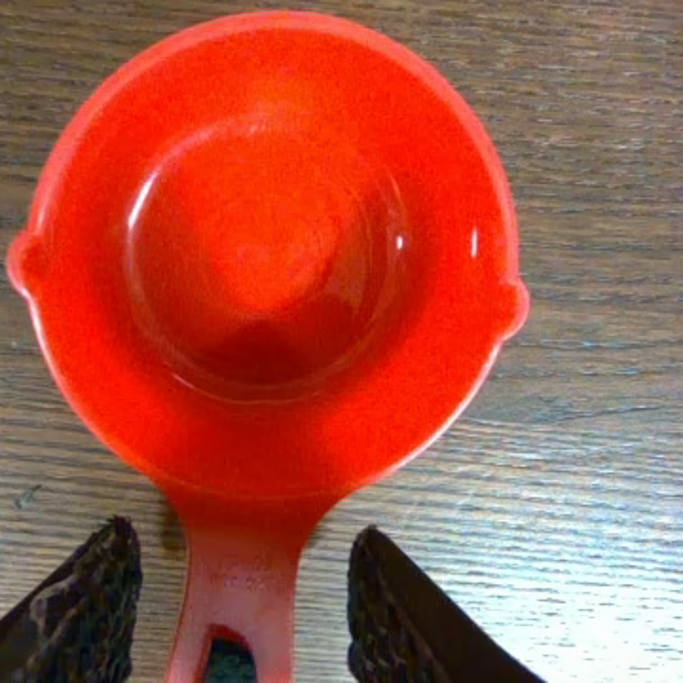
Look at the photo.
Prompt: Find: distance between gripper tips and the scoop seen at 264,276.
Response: approx 4.4 centimetres

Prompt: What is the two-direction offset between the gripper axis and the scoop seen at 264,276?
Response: right by 0.2 centimetres; up by 3.9 centimetres

